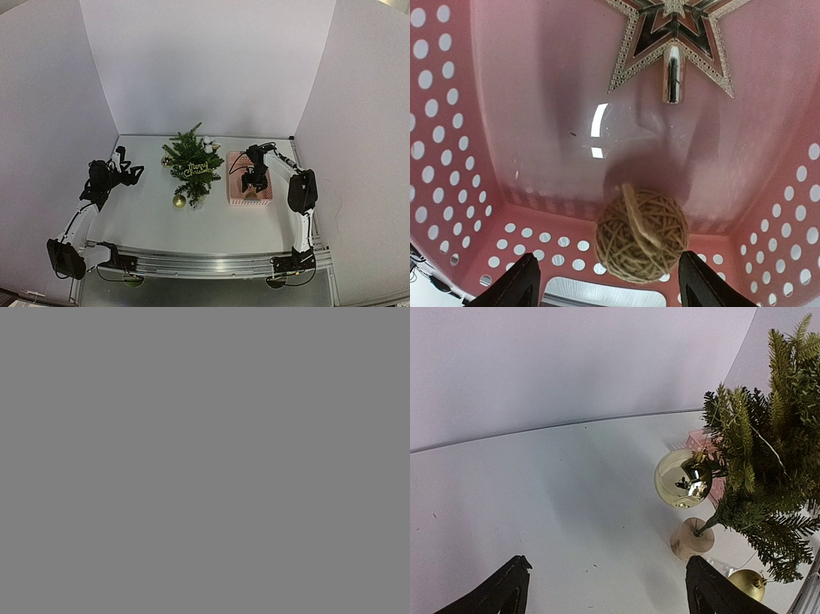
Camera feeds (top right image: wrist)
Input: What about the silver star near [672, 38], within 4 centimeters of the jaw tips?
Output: No
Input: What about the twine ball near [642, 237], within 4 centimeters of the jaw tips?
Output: Yes
